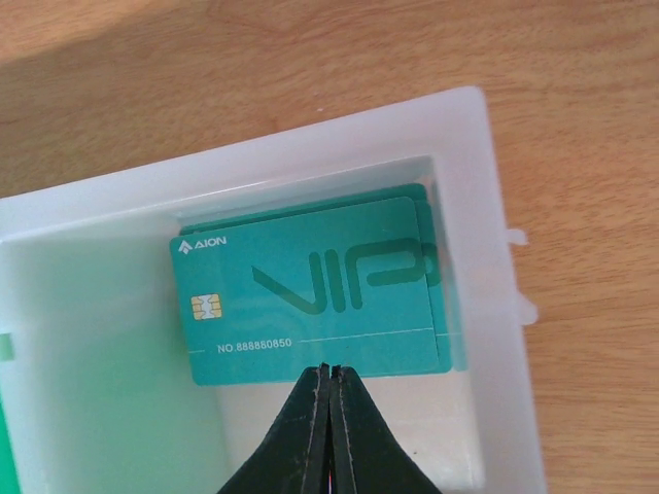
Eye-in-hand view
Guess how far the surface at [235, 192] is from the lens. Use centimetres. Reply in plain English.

Close to 8.1 cm.

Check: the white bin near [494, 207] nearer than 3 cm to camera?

No

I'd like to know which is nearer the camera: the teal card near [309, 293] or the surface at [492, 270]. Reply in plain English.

The surface at [492, 270] is closer to the camera.

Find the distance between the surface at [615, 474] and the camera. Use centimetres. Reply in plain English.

Maybe 14.0 cm.

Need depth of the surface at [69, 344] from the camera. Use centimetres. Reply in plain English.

It's about 10.5 cm away.

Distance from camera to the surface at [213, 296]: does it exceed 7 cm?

Yes

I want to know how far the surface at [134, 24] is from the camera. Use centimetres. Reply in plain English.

16.8 cm from the camera.

